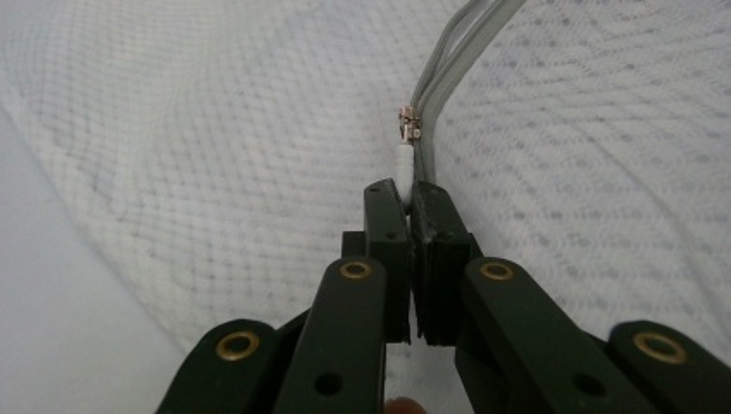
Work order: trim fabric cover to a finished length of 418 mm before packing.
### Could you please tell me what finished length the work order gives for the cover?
The work order gives a finished length of 418 mm.

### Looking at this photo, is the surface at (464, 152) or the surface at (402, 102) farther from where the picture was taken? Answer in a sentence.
Of the surface at (464, 152) and the surface at (402, 102), the one farther from the camera is the surface at (402, 102).

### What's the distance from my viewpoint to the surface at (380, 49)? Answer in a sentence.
The estimated depth of the surface at (380, 49) from the camera is 7.0 inches.

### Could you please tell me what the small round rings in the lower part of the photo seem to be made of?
Brass-coloured metal

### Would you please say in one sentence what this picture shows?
A black two-jawed gripper is at the white pull tab of a grey zipper on white textured fabric.

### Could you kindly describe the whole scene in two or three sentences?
The view looks down on white fabric with a mesh-like texture, with a grey zipper curving toward the top of the photo. A black gripper reaches in from the bottom, with its jaws close together around the zipper's white pull tab. The zipper's slider is a shiny, copper-coloured metal.

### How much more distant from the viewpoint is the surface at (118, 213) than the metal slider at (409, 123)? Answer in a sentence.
Compared with the metal slider at (409, 123), the surface at (118, 213) is farther from the lens by 1.3 inches.

